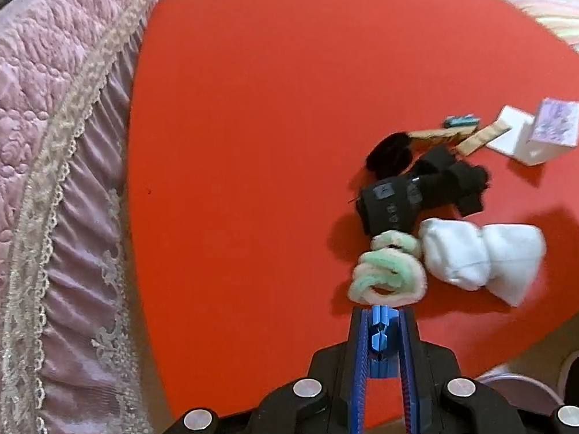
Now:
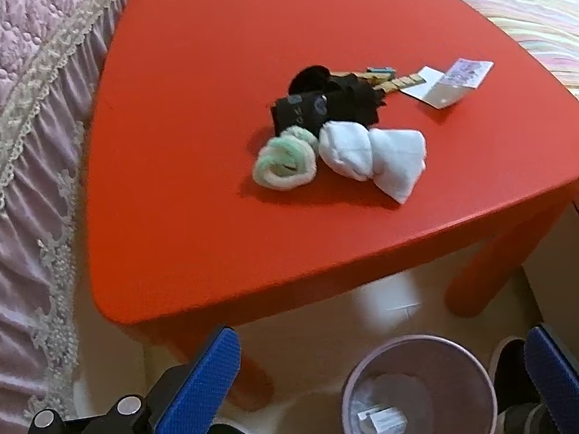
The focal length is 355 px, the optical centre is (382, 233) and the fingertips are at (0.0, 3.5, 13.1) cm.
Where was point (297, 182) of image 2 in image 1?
[403, 302]
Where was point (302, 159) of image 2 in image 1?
[411, 280]
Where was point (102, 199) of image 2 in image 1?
[158, 299]
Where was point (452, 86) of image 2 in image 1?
[547, 142]
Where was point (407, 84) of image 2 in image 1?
[492, 136]
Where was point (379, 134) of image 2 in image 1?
[494, 239]
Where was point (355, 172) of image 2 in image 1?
[469, 285]
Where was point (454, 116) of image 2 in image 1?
[548, 173]
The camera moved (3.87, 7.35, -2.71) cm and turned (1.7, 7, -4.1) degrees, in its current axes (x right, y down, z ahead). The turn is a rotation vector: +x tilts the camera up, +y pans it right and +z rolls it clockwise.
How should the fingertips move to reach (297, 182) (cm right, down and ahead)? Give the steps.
In image 1: (403, 302)
Lens distortion: small
Without the rotation = (403, 302) rotated by (-1.7, -7, 4.1) degrees = (354, 313)
Parallax in y = 313 - 182 = 131 px
Pixels from centre = 313 - 233 = 80 px
Depth = (focal length · move down - pixels from centre · move ahead) / parallax = (355 · 7.35 - 80 · (-2.71)) / 131 = (2609.25 - (-216.8)) / 131 = 2826.05 / 131 = 21.6 cm
Right of the camera ≈ -5.3 cm
Down from the camera ≈ -3.2 cm
From the fingertips = (right, down, depth) - fingertips = (-5.3, -3.2, 21.6) - (0.0, 3.5, 13.1) = (-5.3, -6.7, 8.5) cm
If I closed now, would that point be between the fingertips? no
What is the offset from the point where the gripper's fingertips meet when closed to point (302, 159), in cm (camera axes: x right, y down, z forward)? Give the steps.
In image 1: (411, 280)
Lens distortion: small
Without the rotation = (411, 280) rotated by (-1.7, -7, 4.1) degrees = (364, 291)
Parallax in y = 291 - 159 = 132 px
Pixels from centre = 291 - 233 = 58 px
Depth = (focal length · move down - pixels from centre · move ahead) / parallax = (355 · 7.35 - 58 · (-2.71)) / 132 = (2609.25 - (-157.18)) / 132 = 2766.43 / 132 = 21.0 cm
Right of the camera ≈ -4.9 cm
Down from the camera ≈ -4.5 cm
From the fingertips = (right, down, depth) - fingertips = (-4.9, -4.5, 21.0) - (0.0, 3.5, 13.1) = (-4.9, -8.0, 7.9) cm
If I closed now, would that point be between the fingertips? no
